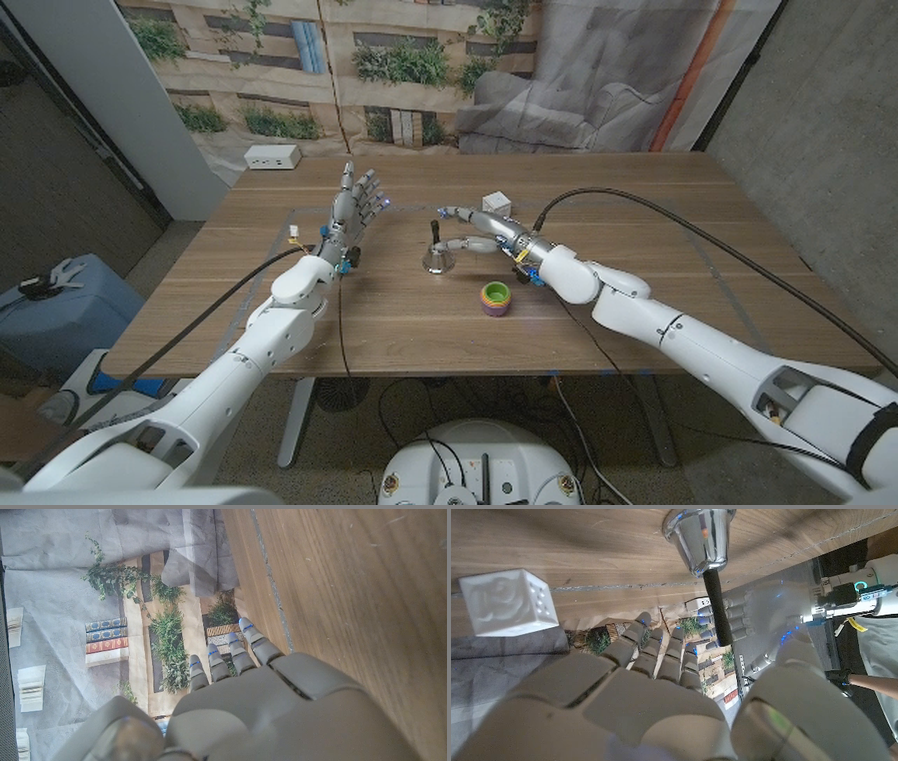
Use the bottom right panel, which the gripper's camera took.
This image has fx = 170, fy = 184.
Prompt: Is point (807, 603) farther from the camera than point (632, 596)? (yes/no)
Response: no

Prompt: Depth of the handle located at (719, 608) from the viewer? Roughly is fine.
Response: I'd say 162 mm.

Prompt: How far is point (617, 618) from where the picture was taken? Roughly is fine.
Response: I'd estimate 585 mm.

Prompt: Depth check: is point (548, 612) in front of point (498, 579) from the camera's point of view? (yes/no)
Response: no

